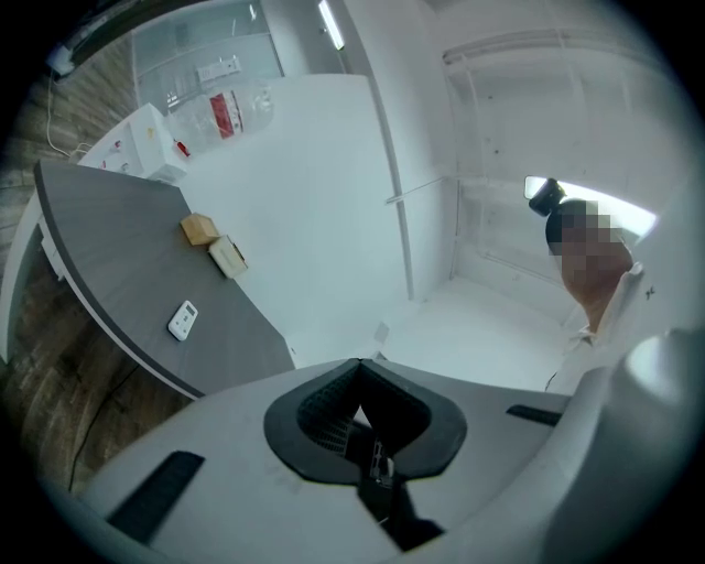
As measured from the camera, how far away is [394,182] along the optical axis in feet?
4.068

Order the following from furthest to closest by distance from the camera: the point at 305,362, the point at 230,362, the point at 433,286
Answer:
the point at 433,286 > the point at 305,362 > the point at 230,362

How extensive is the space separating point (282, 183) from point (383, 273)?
1.128 metres

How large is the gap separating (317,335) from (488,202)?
236.4 centimetres

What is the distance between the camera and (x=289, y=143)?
2.441 ft

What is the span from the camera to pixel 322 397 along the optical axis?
2.73 inches

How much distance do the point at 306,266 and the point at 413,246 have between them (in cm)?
107.1

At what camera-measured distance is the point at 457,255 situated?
7.225 feet

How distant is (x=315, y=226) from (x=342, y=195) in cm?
27.9

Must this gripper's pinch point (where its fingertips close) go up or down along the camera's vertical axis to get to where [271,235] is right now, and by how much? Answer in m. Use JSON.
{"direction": "up", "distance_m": 0.319}

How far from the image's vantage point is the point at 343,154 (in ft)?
3.066

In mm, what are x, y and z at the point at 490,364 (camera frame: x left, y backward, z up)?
(-1419, -1338, -874)

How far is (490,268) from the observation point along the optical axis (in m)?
1.879

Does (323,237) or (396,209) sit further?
(396,209)

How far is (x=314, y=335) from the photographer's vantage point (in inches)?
53.70

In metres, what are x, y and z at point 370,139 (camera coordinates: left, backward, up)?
(-0.116, -0.981, 1.014)

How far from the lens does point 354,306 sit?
4.941 ft

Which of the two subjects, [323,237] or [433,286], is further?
[433,286]

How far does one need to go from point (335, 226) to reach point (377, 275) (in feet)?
2.079

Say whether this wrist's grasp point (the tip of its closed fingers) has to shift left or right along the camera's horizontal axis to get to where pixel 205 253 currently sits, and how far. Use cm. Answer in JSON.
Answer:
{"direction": "left", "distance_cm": 70.6}

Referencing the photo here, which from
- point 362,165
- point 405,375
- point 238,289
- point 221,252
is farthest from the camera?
point 362,165

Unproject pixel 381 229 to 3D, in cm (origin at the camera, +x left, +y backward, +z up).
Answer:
(-22.8, -134.8, 42.6)

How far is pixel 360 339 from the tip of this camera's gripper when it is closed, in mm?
1759

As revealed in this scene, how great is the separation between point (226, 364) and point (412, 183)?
1678mm

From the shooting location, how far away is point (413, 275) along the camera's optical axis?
5.852 feet

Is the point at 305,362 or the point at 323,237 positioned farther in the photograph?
the point at 305,362

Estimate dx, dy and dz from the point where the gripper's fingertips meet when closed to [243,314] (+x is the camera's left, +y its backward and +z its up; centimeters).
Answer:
(55.4, -61.8, -11.6)
